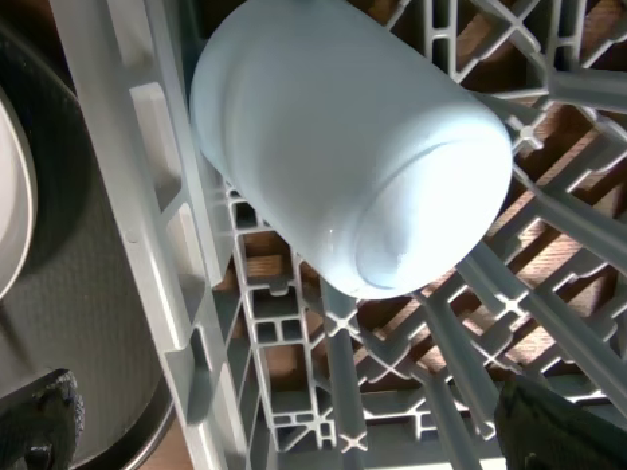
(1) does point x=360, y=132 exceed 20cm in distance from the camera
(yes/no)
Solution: No
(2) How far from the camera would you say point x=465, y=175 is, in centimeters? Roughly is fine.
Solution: 11
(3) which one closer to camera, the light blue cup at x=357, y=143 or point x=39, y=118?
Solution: light blue cup at x=357, y=143
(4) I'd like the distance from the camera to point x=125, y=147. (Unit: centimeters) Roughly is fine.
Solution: 11
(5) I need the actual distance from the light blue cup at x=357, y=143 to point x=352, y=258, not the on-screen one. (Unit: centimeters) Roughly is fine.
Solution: 3
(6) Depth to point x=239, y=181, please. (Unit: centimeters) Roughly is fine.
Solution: 14
